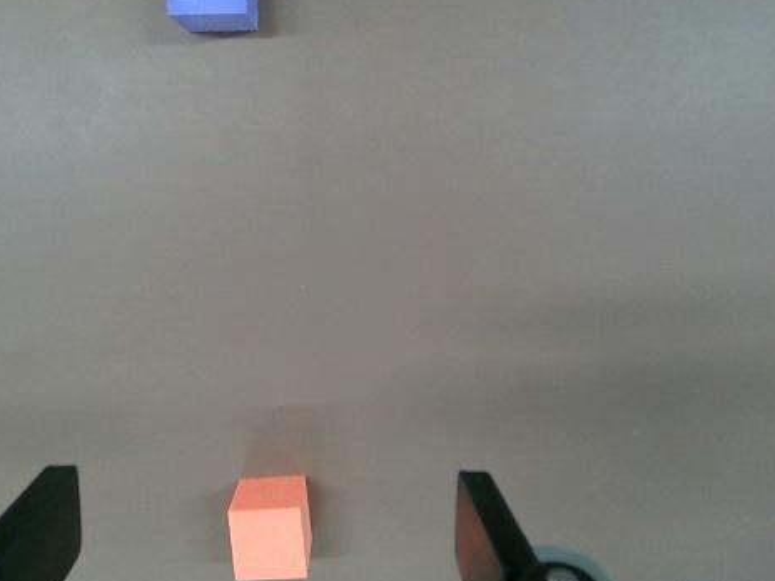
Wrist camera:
[request] Is the width of the orange block at pixel (x=269, y=521) small enough for fingers that open to 200 mm?
a. No b. Yes
[reply] b
[request] what sideways direction should the orange block at pixel (x=269, y=521) move in to be centred in the image horizontally?
a. left b. right
[reply] b
